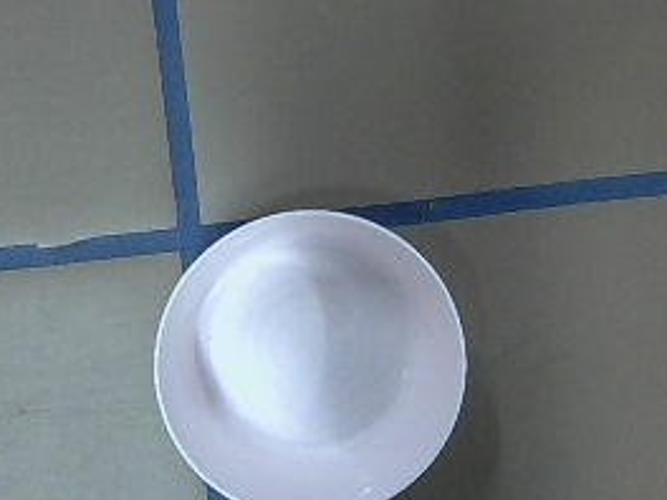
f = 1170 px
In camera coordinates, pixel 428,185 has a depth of 49.0 centimetres.
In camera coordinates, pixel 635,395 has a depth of 50.2 centimetres.
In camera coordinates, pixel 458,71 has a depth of 48.6 centimetres.
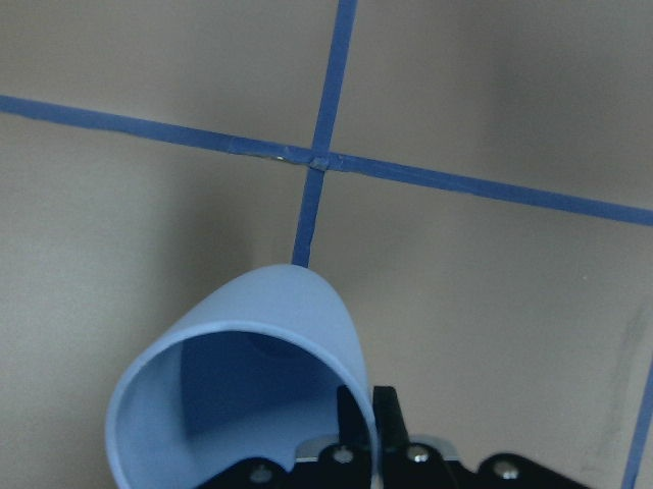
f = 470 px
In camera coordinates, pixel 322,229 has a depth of 27.2 centimetres.
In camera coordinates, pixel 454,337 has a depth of 28.9 centimetres.
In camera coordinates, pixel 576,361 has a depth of 30.0 centimetres.
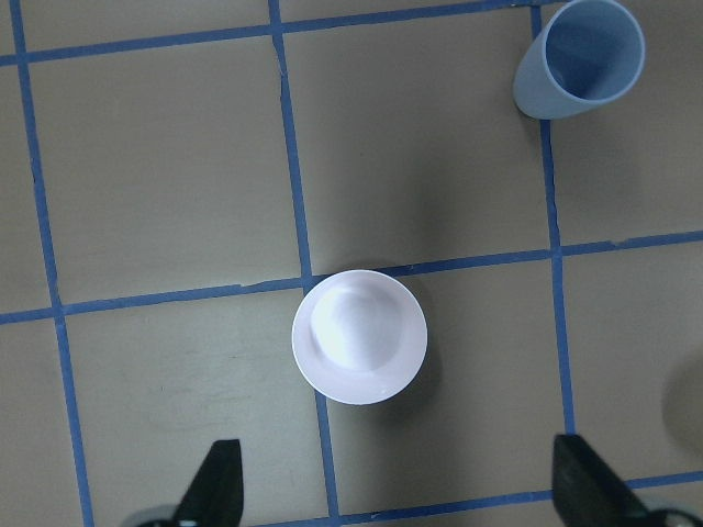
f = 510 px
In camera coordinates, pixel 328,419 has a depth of 49.7 centimetres.
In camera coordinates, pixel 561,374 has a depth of 49.8 centimetres.
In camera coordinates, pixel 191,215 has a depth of 48.5 centimetres.
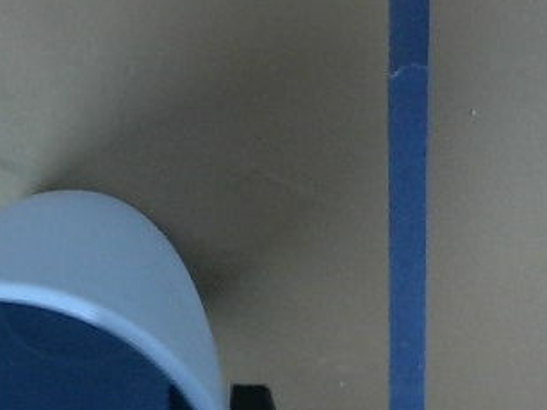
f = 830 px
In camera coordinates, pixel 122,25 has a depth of 20.9 centimetres.
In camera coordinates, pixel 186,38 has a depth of 21.1 centimetres.
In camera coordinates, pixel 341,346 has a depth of 24.0 centimetres.
